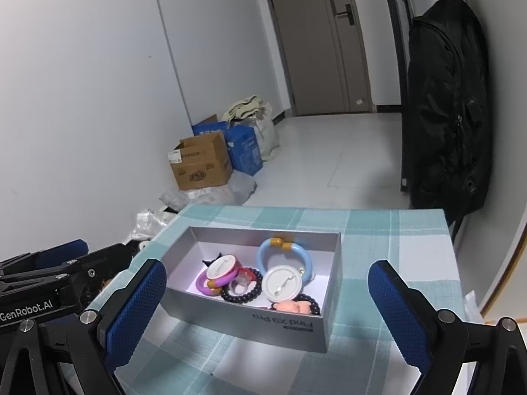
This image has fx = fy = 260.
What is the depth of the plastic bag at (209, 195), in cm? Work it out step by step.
Real size ≈ 45.8 cm
Edge pixels: (169, 207), (255, 182)
Size in the image = √((255 - 169)² + (207 - 182)²) = 90 px
Depth = focal length × real size / size in the image = 260 × 45.8 / 90 = 132.3 cm
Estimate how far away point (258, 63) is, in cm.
209.5
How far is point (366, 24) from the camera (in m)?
1.827
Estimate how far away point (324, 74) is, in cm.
226.7
